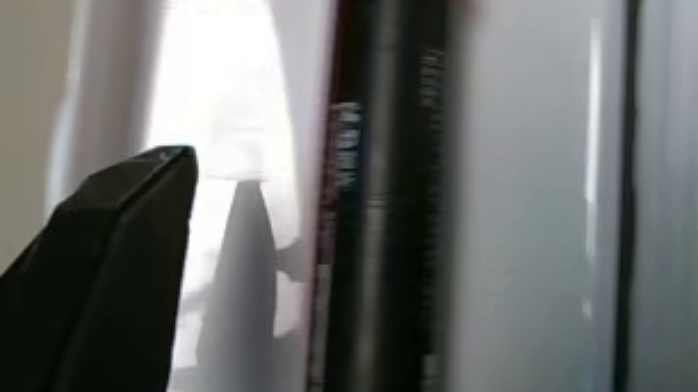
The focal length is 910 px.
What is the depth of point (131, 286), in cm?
9.5
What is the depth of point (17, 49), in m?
0.150
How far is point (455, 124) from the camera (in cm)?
14.5
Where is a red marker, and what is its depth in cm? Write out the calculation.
Location: (379, 231)
Endpoints: (326, 153), (440, 161)
Size in pixels = sqrt((440 - 326)^2 + (161 - 153)^2) = 114 px
Actual size: about 1.7 cm
Depth = focal length * actual size / size in pixels = 910 * 1.7 / 114 = 13.6 cm
